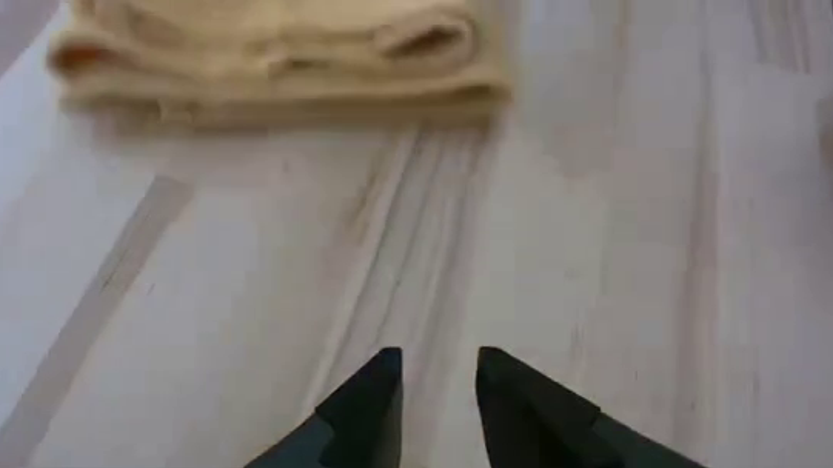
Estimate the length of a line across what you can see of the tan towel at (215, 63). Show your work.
Actual size ≈ 20.8 cm
Opposite edges: (50, 63), (502, 63)
Apparent size = 502 - 50 = 452 px
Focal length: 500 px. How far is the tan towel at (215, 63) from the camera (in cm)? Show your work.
Depth = focal length * actual size / apparent size = 500 * 20.8 / 452 = 23.0 cm
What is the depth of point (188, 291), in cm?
18.6
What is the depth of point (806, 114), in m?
0.237
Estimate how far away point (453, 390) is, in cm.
17.5
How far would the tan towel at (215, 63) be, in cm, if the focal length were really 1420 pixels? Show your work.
Depth = focal length * actual size / apparent size = 1420 * 20.8 / 452 = 65.3 cm
